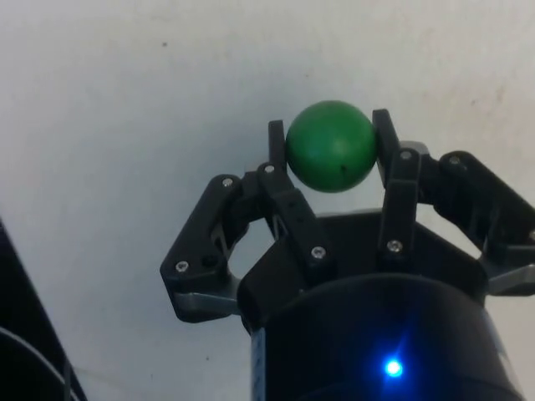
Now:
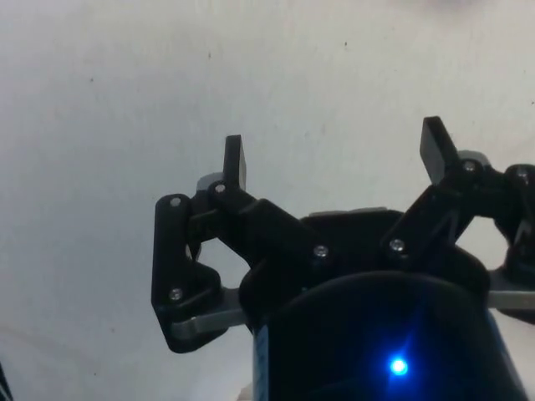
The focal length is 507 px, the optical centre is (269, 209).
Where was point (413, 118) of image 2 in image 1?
out of view
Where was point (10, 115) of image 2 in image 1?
[64, 100]
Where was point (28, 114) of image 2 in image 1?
[85, 96]
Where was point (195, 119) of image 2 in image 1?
[306, 89]
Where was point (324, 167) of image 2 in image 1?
[498, 149]
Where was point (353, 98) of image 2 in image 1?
out of view
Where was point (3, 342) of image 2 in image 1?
[82, 368]
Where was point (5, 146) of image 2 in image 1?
[62, 141]
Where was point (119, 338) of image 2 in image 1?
[213, 367]
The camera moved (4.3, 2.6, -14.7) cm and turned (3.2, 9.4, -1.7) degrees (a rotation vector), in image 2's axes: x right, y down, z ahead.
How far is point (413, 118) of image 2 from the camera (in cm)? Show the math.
Same point in image 1: out of view, so can't triangulate
Estimated depth ≈ 50.4 cm
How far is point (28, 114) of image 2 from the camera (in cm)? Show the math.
Same point in image 1: (85, 96)
Lens distortion: small
With the camera's turn undone = (85, 96) rotated by (-3.2, -9.4, 1.7) degrees = (-10, 111)
Disparity in x = -10 - 28 = -38 px
Pixels from centre = -10 - 269 = -279 px
Depth = (focal length × move right - pixels from centre × move ahead) / disparity = (507 × 4.3 - (-279) × (-14.7)) / (-38) = (2180.1 - 4101.3) / (-38) = -1921.2 / (-38) = 50.6 cm
